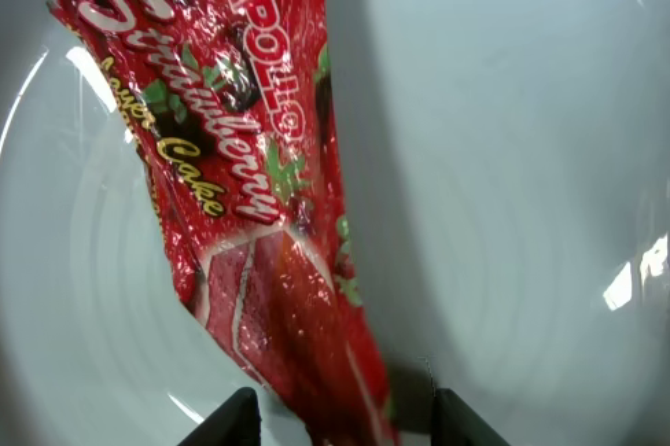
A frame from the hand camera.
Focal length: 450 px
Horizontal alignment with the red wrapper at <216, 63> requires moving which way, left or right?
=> Left for the red wrapper at <216, 63>.
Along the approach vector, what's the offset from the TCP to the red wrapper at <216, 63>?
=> Roughly 0.7 cm ahead of the tips.
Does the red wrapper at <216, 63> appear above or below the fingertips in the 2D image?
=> In the 2D image, the red wrapper at <216, 63> is above the fingertips.
